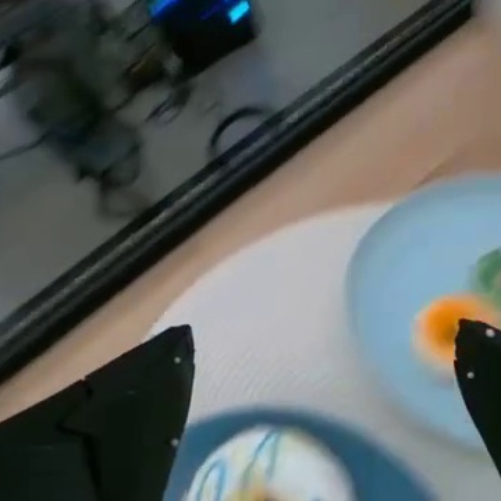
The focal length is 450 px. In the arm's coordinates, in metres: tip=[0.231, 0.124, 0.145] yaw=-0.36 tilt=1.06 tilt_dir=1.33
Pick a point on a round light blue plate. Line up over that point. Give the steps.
Round light blue plate: pixel (382, 479)
Going straight down, the gripper lands at: (363, 480)
Gap right in the image: about 0.009 m
Gap up in the image: about 0.000 m
Image right, in the arm's axes = (cos(yaw), sin(yaw)) = (cos(-0.36), sin(-0.36)) = (0.936, -0.352)
Image up, in the arm's axes = (-sin(yaw), cos(yaw)) = (0.352, 0.936)
Move = gap right * image right + gap up * image up = 0.009 * (0.936, -0.352) + 0.000 * (0.352, 0.936) = (0.008, -0.003) m
New position = tip + move = (0.231, 0.124) + (0.008, -0.003) = (0.239, 0.121) m
Length of the move = sqrt(0.008^2 + (-0.003)^2) = 0.009 m
Lined up before moving (within 0.02 m)? 0.009 < 0.02, so yes
